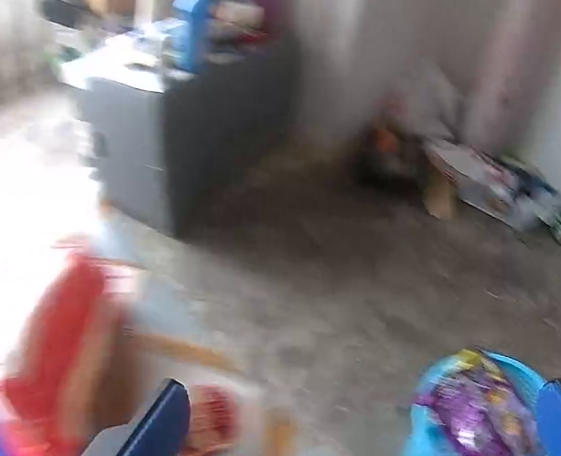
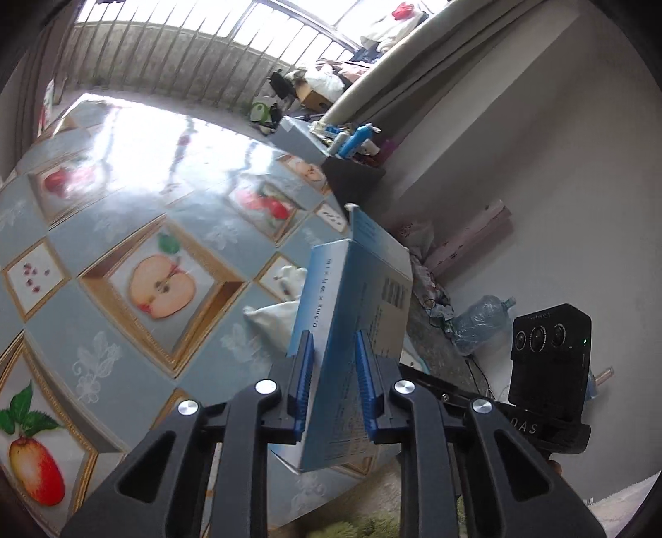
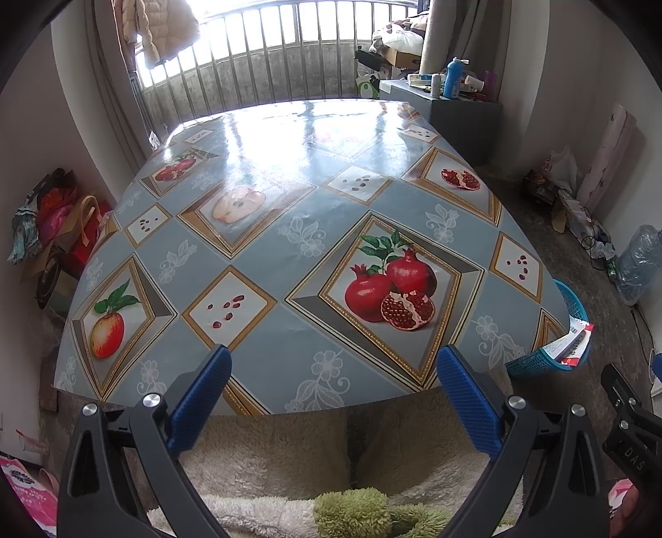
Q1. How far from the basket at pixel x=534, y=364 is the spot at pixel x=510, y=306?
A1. 44.8 cm

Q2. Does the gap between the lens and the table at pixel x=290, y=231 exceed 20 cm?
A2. yes

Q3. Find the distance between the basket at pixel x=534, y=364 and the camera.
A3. 43.8 cm

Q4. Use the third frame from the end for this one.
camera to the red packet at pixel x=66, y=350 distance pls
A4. 22.8 cm

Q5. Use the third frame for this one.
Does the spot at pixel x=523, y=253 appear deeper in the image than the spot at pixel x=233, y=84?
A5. no

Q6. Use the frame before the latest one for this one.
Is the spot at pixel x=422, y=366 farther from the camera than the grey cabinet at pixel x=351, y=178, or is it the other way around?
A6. the grey cabinet at pixel x=351, y=178

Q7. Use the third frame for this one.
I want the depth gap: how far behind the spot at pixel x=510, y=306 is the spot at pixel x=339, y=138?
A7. 17.8 cm

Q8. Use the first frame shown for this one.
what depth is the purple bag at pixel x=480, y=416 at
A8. 52.5 cm

